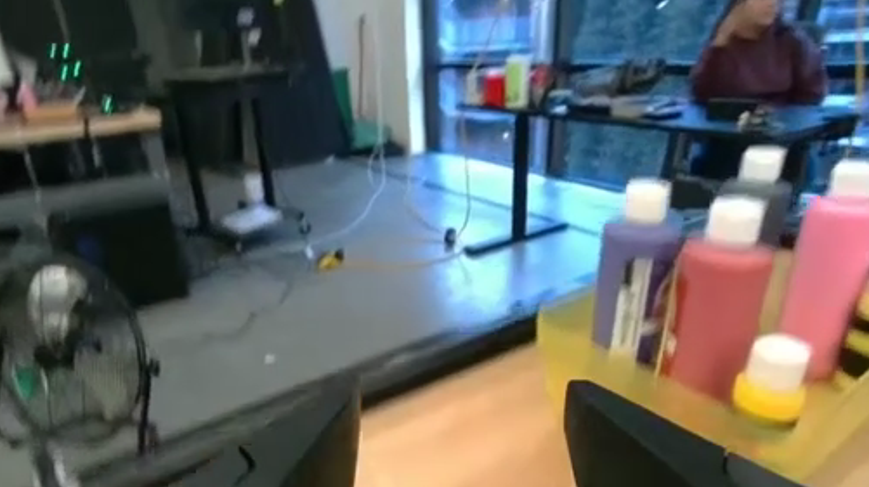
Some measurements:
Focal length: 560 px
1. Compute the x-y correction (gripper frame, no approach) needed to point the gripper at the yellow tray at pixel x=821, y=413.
right by 22.2 cm, down by 10.9 cm
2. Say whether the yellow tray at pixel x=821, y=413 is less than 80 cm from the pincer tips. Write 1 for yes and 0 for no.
1
